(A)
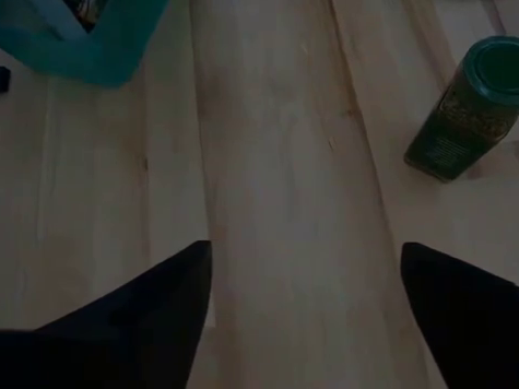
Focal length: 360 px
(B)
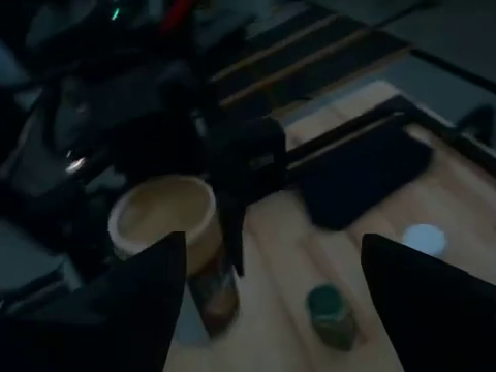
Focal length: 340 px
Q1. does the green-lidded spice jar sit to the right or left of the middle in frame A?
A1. right

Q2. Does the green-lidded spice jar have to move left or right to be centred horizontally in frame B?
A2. left

